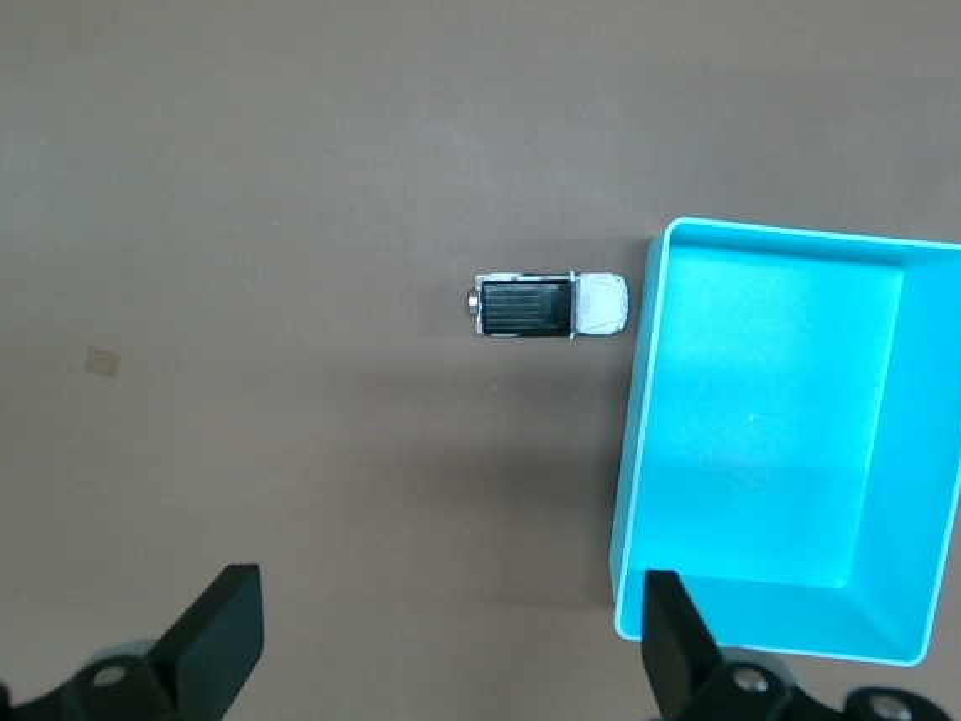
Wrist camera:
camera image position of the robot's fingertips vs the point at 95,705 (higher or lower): higher
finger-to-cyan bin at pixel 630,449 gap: 36 centimeters
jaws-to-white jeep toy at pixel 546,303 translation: 5 centimeters right, 5 centimeters up, 37 centimeters forward
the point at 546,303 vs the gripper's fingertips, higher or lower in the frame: higher
